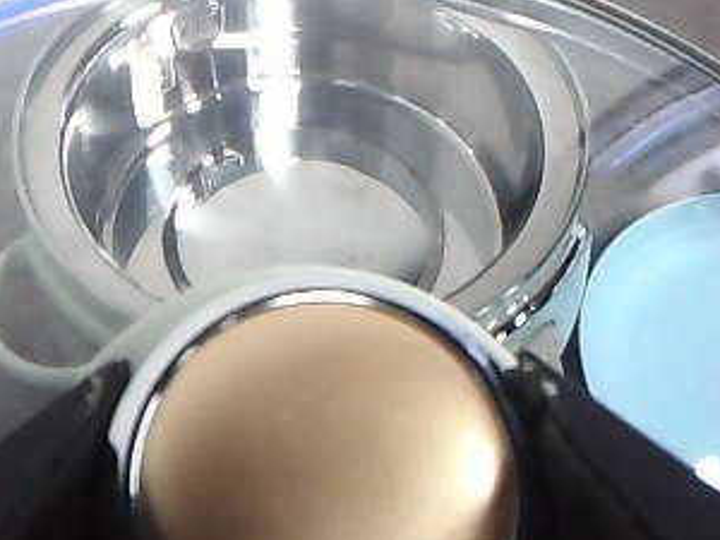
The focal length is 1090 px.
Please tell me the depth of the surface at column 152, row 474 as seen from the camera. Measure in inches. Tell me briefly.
Somewhere near 4.1 inches.
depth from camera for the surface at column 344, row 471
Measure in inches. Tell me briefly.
The depth is 4.1 inches.
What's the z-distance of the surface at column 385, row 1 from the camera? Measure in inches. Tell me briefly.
The surface at column 385, row 1 sits about 7.3 inches away.
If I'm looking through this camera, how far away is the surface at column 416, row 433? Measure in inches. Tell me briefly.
Maybe 4.2 inches.
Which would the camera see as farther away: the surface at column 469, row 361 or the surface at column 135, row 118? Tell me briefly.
The surface at column 135, row 118 is farther.
